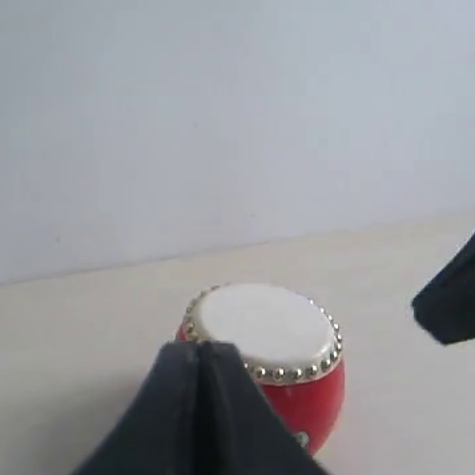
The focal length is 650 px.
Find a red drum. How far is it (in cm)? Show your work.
Pixel: (288, 338)
Edges: (211, 289), (341, 402)
Size in pixels = sqrt((341 - 211)**2 + (402 - 289)**2) = 172 px
Actual size ~ 13.0 cm
Distance = focal length * actual size / size in pixels = 650 * 13.0 / 172 = 49.1 cm
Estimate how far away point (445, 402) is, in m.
0.60
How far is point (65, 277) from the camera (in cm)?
72.5
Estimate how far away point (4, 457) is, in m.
0.49
